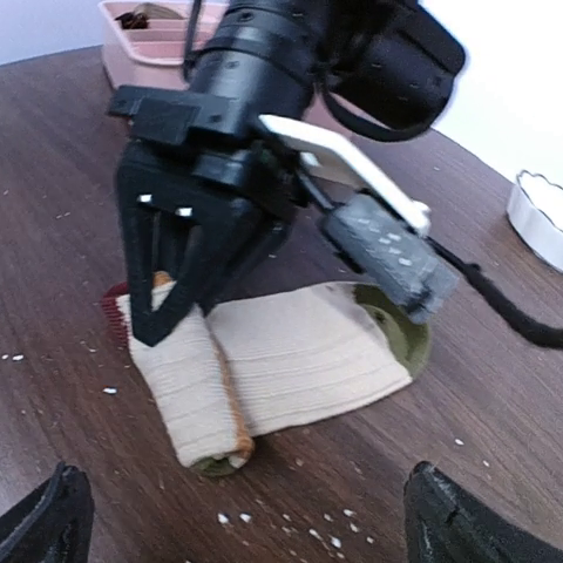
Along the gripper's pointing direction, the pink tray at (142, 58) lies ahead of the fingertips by 9.0 inches.
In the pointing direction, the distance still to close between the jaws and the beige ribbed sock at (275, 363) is 3.9 inches.
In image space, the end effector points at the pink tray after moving up.
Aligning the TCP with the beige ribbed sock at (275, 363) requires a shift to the right.
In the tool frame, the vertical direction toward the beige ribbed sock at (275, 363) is down.
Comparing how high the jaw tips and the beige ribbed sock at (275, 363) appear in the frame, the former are lower.
